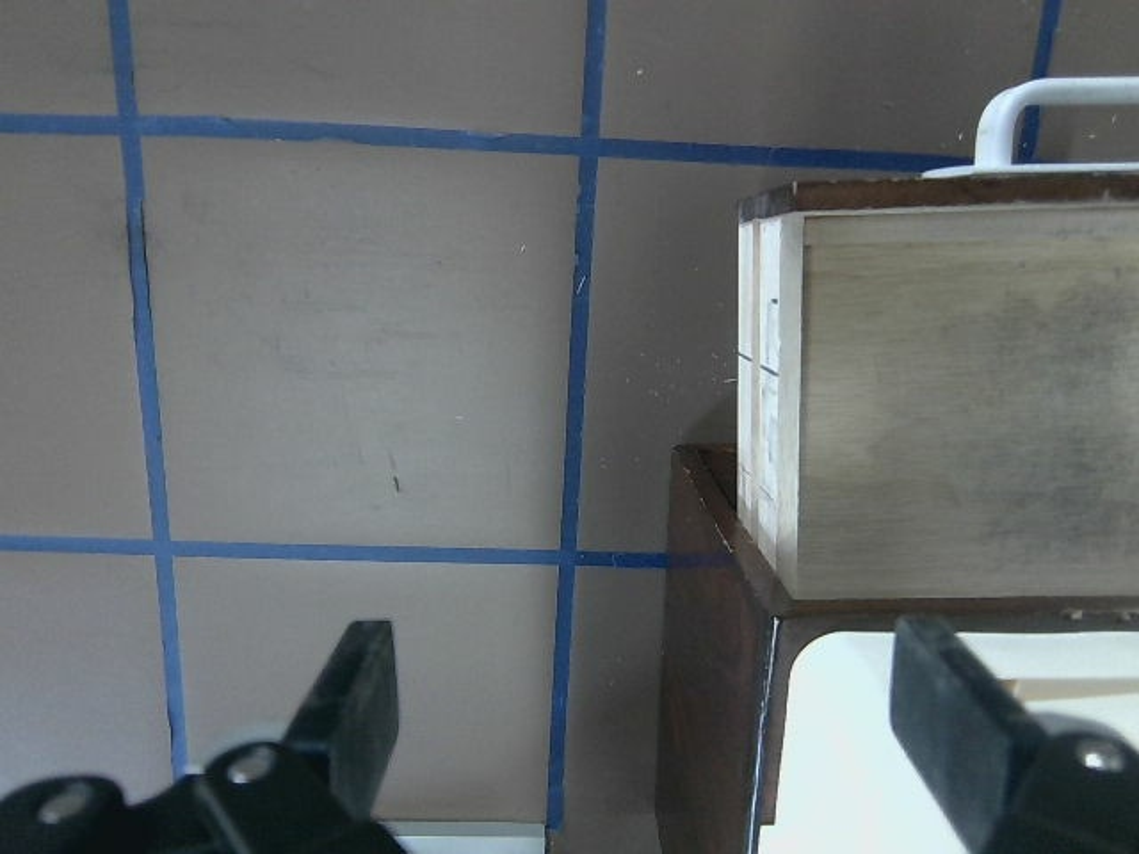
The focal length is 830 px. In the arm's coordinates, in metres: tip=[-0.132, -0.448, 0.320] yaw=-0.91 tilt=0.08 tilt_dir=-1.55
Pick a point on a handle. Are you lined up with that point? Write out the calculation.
Handle: pixel (1054, 89)
Where the gripper would land: (579, 352)
Error right in the image ~ 0.164 m
Error up in the image ~ 0.117 m
Image right, in the arm's axes = (cos(yaw), sin(yaw)) = (cos(-0.91), sin(-0.91)) = (0.614, -0.790)
Image up, in the arm's axes = (-sin(yaw), cos(yaw)) = (0.790, 0.614)
Move = error right * image right + error up * image up = 0.164 * (0.614, -0.790) + 0.117 * (0.790, 0.614) = (0.193, -0.058) m
Goal = tip + move = (-0.132, -0.448) + (0.193, -0.058) = (0.061, -0.506) m
Length of the move = sqrt(0.193**2 + (-0.058)**2) = 0.202 m
Lined up (within 0.02 m)? 0.202 >= 0.02, so no
